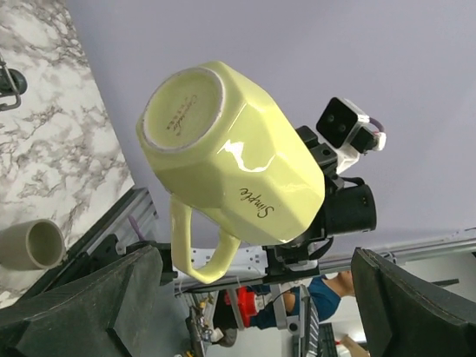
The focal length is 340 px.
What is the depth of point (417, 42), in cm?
69.5
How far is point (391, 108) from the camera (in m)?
0.757
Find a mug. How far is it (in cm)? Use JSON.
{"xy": [226, 152], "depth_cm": 15.3}
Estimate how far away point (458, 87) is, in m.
0.727
